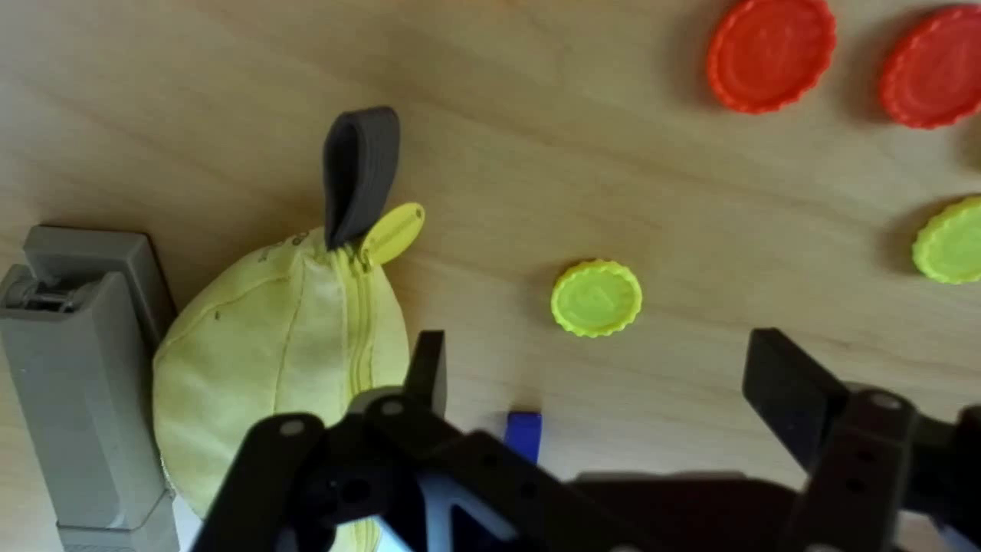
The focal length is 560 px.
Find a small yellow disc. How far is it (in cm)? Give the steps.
Position in the image: (598, 297)
Edge pixels: (550, 298), (642, 298)
Span in the image = 642 - 550 = 92 px
True span ≈ 3.2 cm
Depth = focal length · true span / span in the image = 560 · 3.2 / 92 = 19.5 cm
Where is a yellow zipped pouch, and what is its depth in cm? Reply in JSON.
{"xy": [283, 336], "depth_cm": 17.1}
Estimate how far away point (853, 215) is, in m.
0.181
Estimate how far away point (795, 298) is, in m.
0.203
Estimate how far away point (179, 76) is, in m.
0.164
